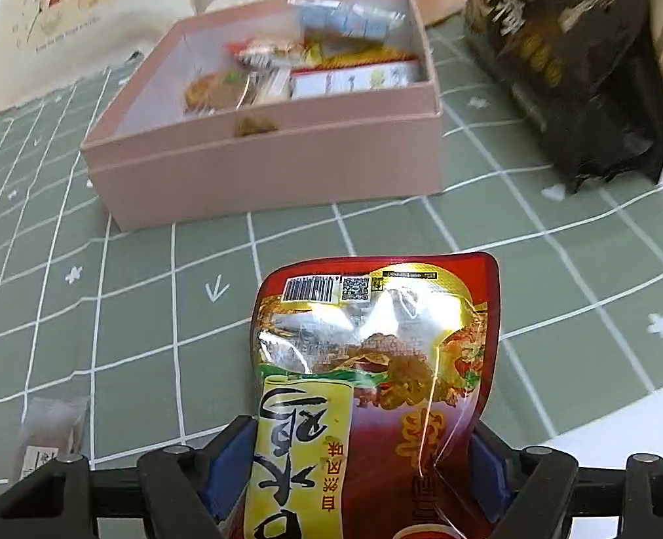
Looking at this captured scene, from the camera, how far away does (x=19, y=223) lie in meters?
0.34

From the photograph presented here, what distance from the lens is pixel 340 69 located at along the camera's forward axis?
12.07 inches

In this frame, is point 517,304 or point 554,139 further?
point 554,139

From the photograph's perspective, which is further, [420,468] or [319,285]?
[319,285]

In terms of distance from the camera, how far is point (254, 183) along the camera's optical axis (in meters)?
0.26

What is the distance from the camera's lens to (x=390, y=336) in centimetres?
14.2

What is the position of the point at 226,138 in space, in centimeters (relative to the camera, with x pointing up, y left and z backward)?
(6.8, 5.4, -24.3)

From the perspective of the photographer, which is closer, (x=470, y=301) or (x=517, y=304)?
(x=470, y=301)

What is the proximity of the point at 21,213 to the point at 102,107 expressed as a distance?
0.16 metres

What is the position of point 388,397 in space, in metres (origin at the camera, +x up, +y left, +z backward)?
(-0.035, -0.015, -0.130)

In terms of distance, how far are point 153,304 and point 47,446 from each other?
9.4 centimetres

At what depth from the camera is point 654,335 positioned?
0.585 ft

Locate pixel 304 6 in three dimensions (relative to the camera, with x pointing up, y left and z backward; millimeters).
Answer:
(189, 21, -315)

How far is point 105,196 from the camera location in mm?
272

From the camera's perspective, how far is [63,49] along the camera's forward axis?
527 millimetres

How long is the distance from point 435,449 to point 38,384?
21.7 centimetres

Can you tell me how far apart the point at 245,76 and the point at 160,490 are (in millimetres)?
326

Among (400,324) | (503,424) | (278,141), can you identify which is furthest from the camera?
(278,141)

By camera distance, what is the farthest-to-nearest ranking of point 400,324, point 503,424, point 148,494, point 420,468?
point 503,424 → point 400,324 → point 420,468 → point 148,494

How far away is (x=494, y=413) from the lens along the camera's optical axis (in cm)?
17.4

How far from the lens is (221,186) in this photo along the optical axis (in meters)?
0.27

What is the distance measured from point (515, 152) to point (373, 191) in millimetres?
93

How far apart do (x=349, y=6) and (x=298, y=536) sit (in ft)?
1.09
